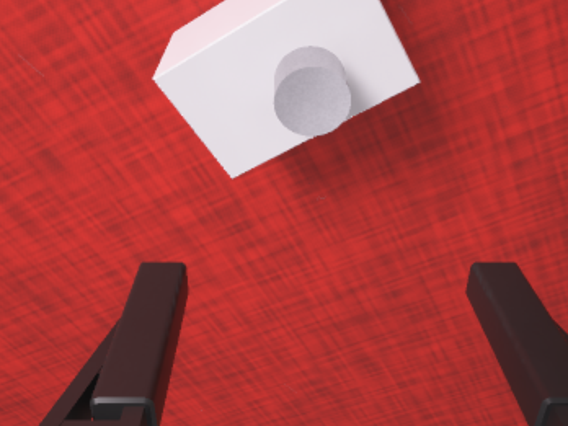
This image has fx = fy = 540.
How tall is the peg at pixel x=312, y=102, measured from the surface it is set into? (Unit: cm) 1.4 centimeters
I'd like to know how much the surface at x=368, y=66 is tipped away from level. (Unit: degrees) 0°
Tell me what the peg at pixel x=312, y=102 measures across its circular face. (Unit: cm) 2.0 centimeters
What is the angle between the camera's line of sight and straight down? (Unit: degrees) 38°
